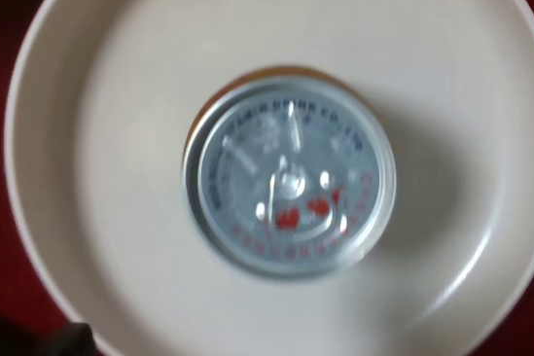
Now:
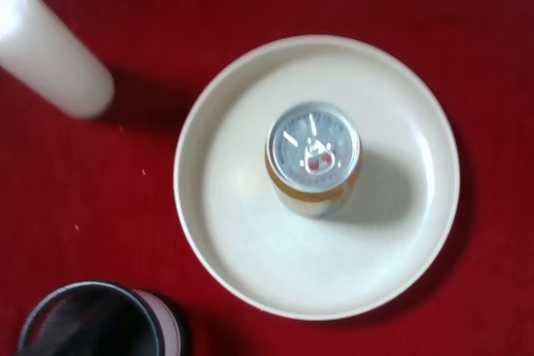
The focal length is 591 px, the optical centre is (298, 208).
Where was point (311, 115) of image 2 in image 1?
[294, 105]
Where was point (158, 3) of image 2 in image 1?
out of view
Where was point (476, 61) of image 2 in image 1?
out of view
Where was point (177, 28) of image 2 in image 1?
out of view
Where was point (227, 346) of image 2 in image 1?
out of view
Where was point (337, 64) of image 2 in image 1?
out of view
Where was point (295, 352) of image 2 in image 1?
out of view
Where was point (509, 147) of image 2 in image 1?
out of view
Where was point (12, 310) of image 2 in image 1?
out of view
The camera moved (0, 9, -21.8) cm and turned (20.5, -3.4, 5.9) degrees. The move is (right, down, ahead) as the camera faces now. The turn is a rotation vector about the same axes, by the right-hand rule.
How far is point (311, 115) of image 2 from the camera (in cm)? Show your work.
In image 1: (294, 105)
Lens distortion: small
Without the rotation = (294, 105) rotated by (-20.5, 3.4, -5.9) degrees = (330, 318)
Disparity in y = 318 - 115 = 203 px
Pixels from centre = 318 - 208 = 110 px
Depth = (focal length × move down - pixels from centre × move ahead) / disparity = (591 × 9 - 110 × (-21.8)) / 203 = (5319 - (-2398)) / 203 = 7717 / 203 = 38.0 cm
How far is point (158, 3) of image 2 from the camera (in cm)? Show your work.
In image 1: out of view, so can't triangulate
Estimated depth ≈ 49.4 cm
